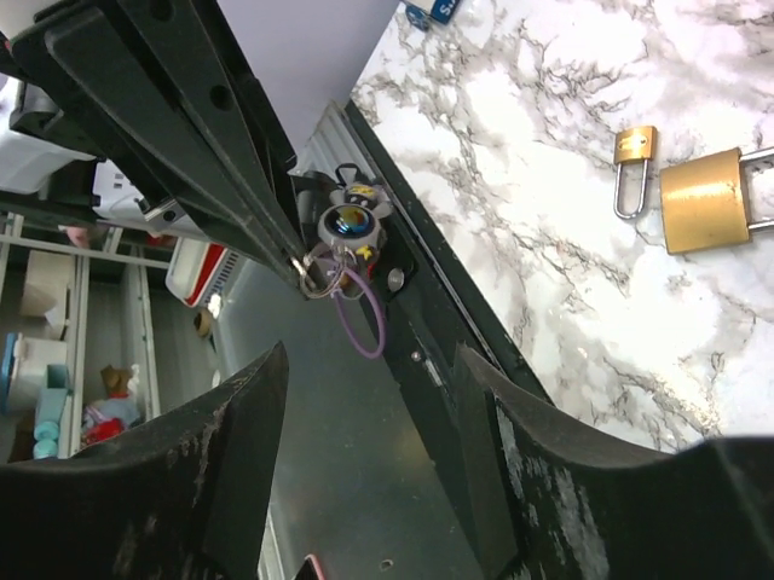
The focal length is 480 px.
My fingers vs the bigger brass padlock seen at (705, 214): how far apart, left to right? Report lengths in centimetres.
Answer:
right: 22.5cm
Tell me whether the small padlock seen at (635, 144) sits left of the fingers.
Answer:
no
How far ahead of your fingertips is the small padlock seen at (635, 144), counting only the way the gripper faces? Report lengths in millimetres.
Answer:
251mm
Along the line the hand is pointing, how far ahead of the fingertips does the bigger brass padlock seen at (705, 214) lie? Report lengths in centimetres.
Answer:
16.8cm
